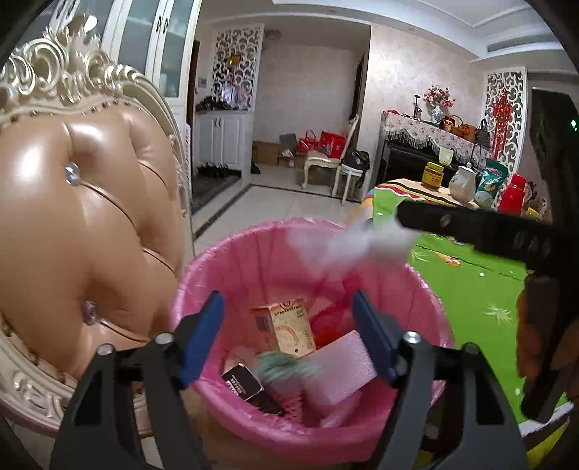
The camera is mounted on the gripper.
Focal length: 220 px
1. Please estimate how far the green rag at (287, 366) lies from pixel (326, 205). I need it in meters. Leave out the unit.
2.44
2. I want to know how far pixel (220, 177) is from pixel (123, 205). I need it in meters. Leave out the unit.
3.08
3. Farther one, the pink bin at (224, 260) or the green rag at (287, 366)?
pink bin
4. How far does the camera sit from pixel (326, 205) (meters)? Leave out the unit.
2.53
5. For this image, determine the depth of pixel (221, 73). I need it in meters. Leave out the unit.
2.58
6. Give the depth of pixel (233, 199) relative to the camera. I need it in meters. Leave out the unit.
2.43
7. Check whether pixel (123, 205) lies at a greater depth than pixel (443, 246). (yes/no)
no
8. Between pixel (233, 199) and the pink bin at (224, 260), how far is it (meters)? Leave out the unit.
2.32
